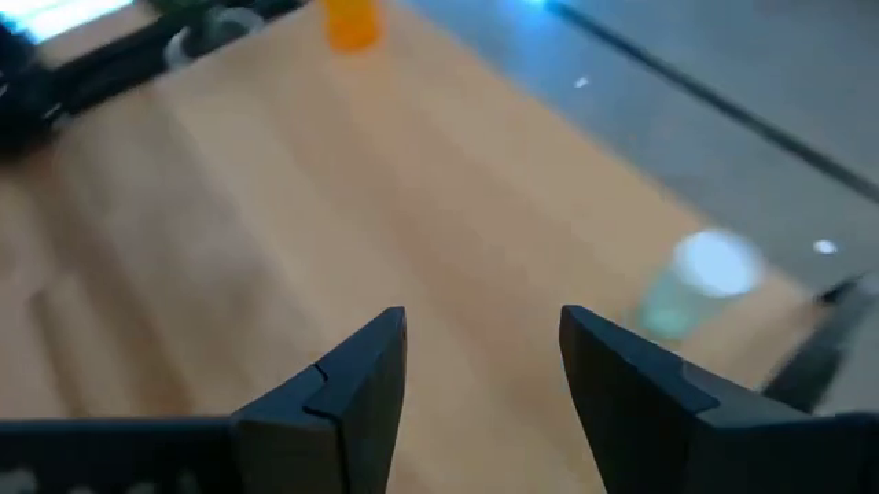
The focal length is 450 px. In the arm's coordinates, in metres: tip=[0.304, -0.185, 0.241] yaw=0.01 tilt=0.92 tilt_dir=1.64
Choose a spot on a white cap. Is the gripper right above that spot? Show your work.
White cap: at (716, 262)
Where the gripper would land: (487, 414)
Gap right in the image ≈ 0.084 m
Gap up in the image ≈ 0.039 m
Image right, in the arm's axes = (cos(yaw), sin(yaw)) = (cos(0.01), sin(0.01)) = (1.000, 0.010)
Image up, in the arm's axes = (-sin(yaw), cos(yaw)) = (-0.010, 1.000)
Move = gap right × image right + gap up × image up = 0.084 × (1.000, 0.010) + 0.039 × (-0.010, 1.000) = (0.084, 0.040) m
New position = tip + move = (0.304, -0.185) + (0.084, 0.040) = (0.388, -0.145) m
Distance to move = √(0.084² + 0.040²) = 0.093 m
Lined up (within 0.02 m)? 0.093 ≥ 0.02, so no
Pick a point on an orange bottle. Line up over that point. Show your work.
Orange bottle: at (361, 21)
Where the gripper would land: (487, 414)
Gap right in the image ≈ -0.077 m
Gap up in the image ≈ 0.261 m
Image right, in the arm's axes = (cos(yaw), sin(yaw)) = (cos(0.01), sin(0.01)) = (1.000, 0.010)
Image up, in the arm's axes = (-sin(yaw), cos(yaw)) = (-0.010, 1.000)
Move = gap right × image right + gap up × image up = -0.077 × (1.000, 0.010) + 0.261 × (-0.010, 1.000) = (-0.080, 0.260) m
New position = tip + move = (0.304, -0.185) + (-0.080, 0.260) = (0.224, 0.075) m
Distance to move = √((-0.080)² + 0.260²) = 0.272 m
Lined up before moving (within 0.02 m)? 0.272 ≥ 0.02, so no
